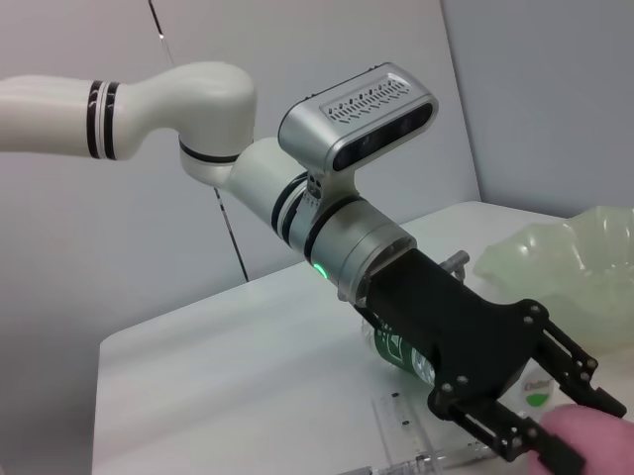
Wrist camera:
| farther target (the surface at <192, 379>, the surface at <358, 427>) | the surface at <192, 379> |
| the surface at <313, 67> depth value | 862 mm |
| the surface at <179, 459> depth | 482 mm |
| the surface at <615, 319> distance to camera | 420 mm |
